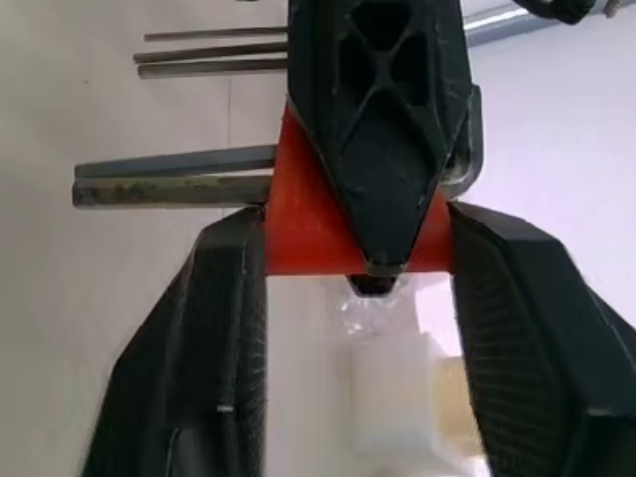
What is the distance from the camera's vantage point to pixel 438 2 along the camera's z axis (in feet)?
0.322

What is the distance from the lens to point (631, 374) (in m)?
0.064

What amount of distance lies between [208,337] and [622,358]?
0.134 feet

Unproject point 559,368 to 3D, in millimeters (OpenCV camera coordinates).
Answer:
(23, 12, 64)

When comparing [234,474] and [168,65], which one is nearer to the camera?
[234,474]

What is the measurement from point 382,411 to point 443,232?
0.384 metres

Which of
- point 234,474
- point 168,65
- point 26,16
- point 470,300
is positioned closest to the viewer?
point 234,474

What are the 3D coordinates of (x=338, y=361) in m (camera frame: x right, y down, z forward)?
(0.014, 0.086, 0.460)

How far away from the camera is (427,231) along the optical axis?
0.092 meters

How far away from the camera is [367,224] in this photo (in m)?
0.090

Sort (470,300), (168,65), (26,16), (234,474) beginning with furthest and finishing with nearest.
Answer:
(26,16)
(168,65)
(470,300)
(234,474)

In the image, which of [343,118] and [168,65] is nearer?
[343,118]

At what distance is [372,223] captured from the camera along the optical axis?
0.294ft

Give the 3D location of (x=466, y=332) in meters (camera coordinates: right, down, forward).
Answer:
(0.020, 0.012, 0.088)

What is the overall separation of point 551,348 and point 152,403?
0.040 metres

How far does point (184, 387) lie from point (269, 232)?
0.035 meters

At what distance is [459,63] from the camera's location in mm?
97

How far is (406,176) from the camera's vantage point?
0.091 m

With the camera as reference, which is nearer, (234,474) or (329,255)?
(234,474)

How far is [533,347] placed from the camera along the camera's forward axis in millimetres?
68

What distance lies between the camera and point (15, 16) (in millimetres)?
217

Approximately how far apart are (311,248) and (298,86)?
25 millimetres
